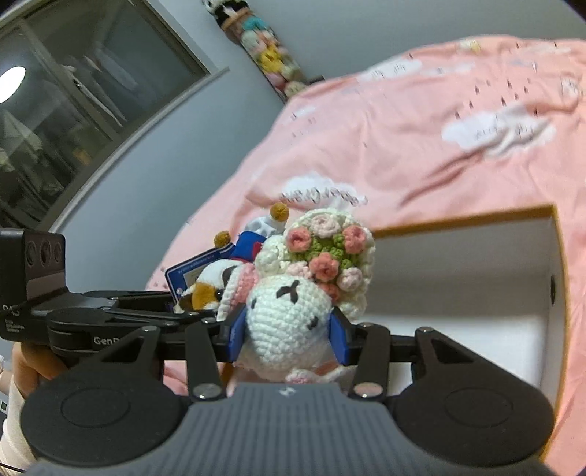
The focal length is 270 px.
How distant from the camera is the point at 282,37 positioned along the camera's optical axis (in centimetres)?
151.0

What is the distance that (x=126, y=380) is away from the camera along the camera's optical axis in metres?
0.055

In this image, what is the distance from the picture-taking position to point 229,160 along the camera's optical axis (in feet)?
5.249

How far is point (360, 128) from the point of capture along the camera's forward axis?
0.468 metres

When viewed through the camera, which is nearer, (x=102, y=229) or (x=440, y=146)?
(x=440, y=146)

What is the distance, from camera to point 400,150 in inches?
15.59

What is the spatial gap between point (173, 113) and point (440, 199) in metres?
1.517

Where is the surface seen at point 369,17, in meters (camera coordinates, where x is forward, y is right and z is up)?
(1.144, 0.468, 1.359)

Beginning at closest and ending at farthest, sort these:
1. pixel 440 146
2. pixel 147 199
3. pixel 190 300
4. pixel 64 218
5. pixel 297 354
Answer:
1. pixel 297 354
2. pixel 190 300
3. pixel 440 146
4. pixel 64 218
5. pixel 147 199

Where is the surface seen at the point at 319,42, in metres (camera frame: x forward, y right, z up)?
(1.436, 0.197, 1.351)

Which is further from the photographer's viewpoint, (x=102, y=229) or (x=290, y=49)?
(x=290, y=49)

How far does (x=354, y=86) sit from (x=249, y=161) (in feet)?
1.406

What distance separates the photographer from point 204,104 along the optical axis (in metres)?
1.465

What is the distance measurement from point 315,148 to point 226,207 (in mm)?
272

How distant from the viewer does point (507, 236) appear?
0.148 m

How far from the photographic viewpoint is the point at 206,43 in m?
1.423

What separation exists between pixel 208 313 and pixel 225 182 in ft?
5.107

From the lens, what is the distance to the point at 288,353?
0.117m

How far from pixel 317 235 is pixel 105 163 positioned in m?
1.426

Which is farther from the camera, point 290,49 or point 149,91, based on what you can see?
point 290,49

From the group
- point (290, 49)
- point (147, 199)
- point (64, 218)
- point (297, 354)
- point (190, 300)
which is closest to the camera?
point (297, 354)

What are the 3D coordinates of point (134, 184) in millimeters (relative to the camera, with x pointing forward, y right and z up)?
(1238, -794, 331)

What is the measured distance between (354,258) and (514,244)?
12.7cm
